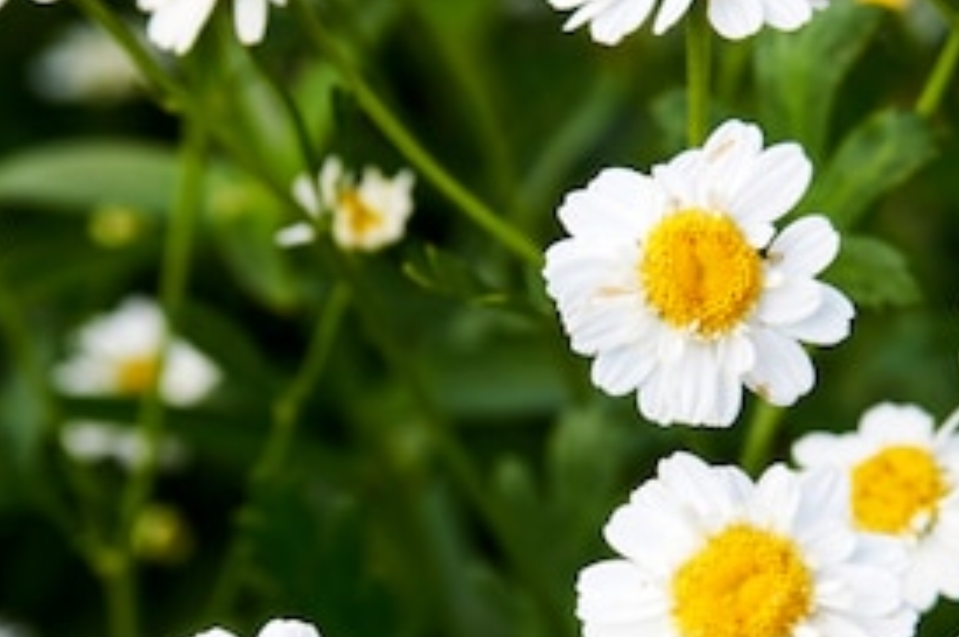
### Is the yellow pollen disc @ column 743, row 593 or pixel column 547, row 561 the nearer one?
The yellow pollen disc @ column 743, row 593

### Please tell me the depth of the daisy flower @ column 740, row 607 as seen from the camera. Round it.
25 centimetres

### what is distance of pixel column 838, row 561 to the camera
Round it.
25 centimetres

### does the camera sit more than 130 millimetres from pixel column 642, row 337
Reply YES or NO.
YES

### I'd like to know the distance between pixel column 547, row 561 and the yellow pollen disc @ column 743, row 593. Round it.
6 centimetres

